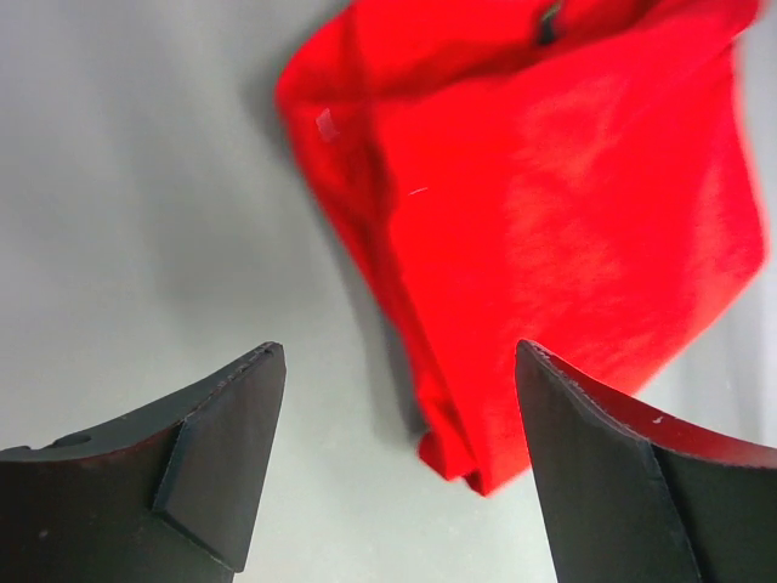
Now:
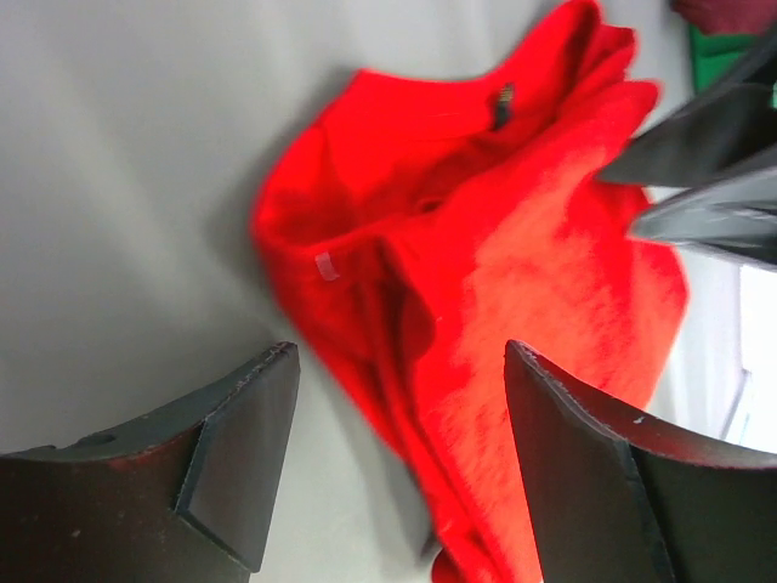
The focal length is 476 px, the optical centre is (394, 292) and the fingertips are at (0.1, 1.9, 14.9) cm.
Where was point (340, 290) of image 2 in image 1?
[339, 153]
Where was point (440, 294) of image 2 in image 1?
[420, 175]
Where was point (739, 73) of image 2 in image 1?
out of view
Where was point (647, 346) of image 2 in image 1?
[695, 294]
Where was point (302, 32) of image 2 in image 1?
out of view
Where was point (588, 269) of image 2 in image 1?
[629, 197]
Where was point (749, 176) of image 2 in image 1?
out of view
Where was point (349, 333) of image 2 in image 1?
[349, 191]
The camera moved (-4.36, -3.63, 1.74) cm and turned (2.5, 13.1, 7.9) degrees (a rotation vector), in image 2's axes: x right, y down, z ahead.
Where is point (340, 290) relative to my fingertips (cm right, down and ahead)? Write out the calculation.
Same point in image 1: (339, 153)
Lens distortion: small
Without the rotation = (339, 153) rotated by (-2.5, -13.1, -7.9) degrees = (207, 185)
Disparity in x = 207 - 340 = -133 px
Pixels from centre = 207 - 394 = -187 px
Depth = (focal length × move right - pixels from centre × move ahead) / disparity = (476 × (-4.36) - (-187) × 1.74) / (-133) = (-2075.36 - (-325.38)) / (-133) = -1749.98 / (-133) = 13.2 cm
Right of the camera = (x - centre x) × depth / focal length = (340 - 394) × 13.2 / 476 = -1.5 cm
Down from the camera = (y - centre y) × depth / focal length = (290 - 292) × 13.2 / 476 = -0.1 cm
Offset = (right, down, depth) - fingertips = (-1.5, -0.1, 13.2) - (0.1, 1.9, 14.9) = (-1.6, -2.0, -1.7) cm
Between the fingers? no
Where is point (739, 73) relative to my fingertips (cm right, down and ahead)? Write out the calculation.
Same point in image 1: out of view, so can't triangulate
Depth ≈ 23.9 cm
Right of the camera ≈ 17.6 cm
Down from the camera ≈ -11.1 cm
Offset = (right, down, depth) - fingertips = (17.6, -11.1, 23.9) - (0.1, 1.9, 14.9) = (17.5, -13.0, 9.0) cm
Between the fingers? no
